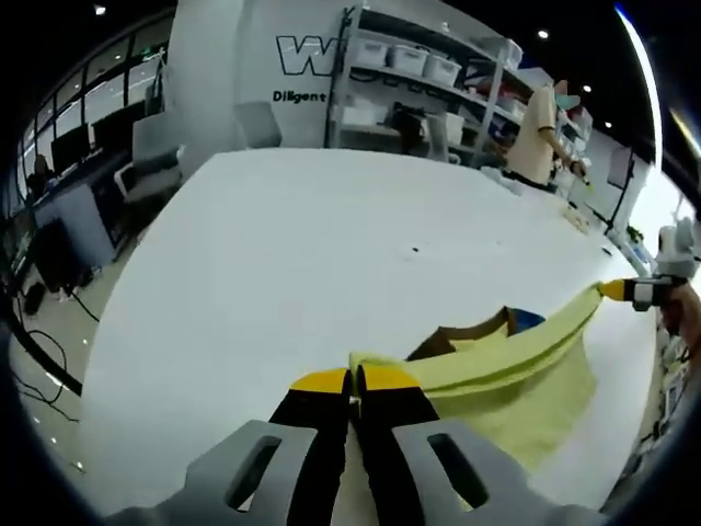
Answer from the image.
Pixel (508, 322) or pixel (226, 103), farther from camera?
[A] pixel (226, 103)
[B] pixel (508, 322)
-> [A]
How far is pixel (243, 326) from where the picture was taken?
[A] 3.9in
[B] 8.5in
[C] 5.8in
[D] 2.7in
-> [B]
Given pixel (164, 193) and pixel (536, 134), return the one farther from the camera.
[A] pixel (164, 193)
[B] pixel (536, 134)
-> [A]
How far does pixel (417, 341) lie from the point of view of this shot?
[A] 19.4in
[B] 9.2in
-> [B]
